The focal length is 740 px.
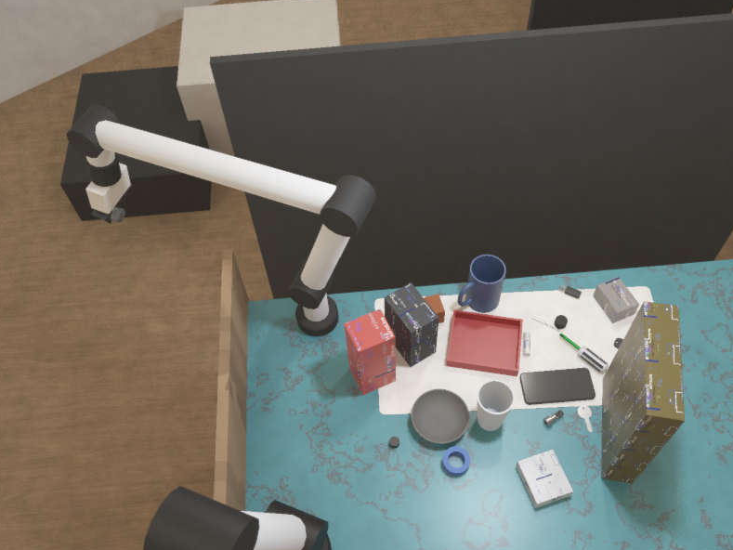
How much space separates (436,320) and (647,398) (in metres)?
0.421

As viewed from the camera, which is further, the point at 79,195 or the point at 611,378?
the point at 79,195

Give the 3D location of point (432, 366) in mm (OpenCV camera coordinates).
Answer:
(136, 188, 1515)

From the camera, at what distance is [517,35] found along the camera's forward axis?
1.489 m

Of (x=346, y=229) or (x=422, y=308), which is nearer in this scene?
(x=346, y=229)

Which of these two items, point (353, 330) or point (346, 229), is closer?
point (346, 229)

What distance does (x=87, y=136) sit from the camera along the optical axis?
1.348 metres

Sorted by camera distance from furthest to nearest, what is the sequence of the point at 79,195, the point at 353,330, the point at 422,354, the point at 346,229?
the point at 79,195 > the point at 422,354 > the point at 353,330 > the point at 346,229

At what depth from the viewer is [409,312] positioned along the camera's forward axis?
4.654 feet

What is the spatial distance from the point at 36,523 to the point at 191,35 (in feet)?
5.638

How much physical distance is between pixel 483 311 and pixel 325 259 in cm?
42.7

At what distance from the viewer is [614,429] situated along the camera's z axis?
1.320m

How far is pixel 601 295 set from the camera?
1.556 meters

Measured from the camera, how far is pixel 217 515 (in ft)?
2.631

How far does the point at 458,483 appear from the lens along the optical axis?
1381 mm

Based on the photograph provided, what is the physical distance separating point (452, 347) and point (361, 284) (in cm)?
70.6

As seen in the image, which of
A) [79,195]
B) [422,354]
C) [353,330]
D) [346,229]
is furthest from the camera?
[79,195]

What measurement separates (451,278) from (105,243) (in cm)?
128.5

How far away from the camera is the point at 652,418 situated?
1.129 meters

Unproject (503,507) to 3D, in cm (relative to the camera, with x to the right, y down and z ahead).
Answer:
(25.3, 42.8, 135.3)

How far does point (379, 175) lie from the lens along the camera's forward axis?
5.903 feet

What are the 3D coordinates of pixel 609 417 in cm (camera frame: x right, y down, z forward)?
(45.3, 26.5, 137.1)

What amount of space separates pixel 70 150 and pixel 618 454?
2.152 m
